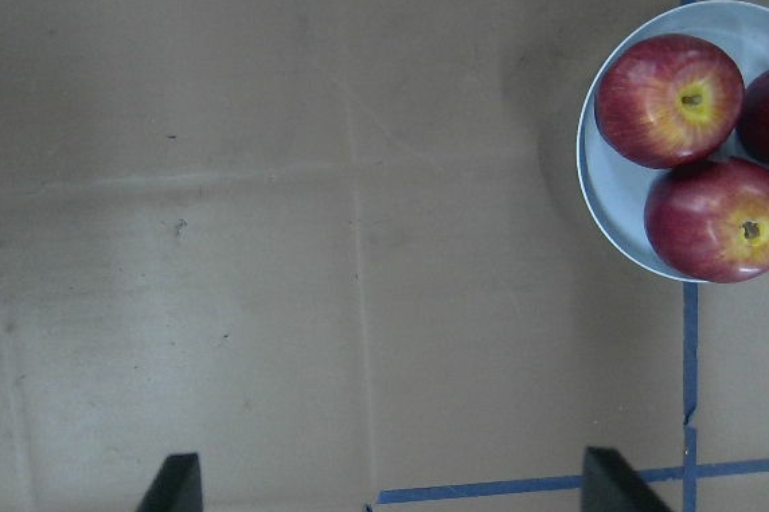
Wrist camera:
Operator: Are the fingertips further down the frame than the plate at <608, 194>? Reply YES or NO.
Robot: YES.
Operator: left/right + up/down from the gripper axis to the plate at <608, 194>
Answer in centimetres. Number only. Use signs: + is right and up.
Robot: 16.4, 6.3
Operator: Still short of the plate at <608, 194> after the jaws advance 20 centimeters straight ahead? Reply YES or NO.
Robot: YES.
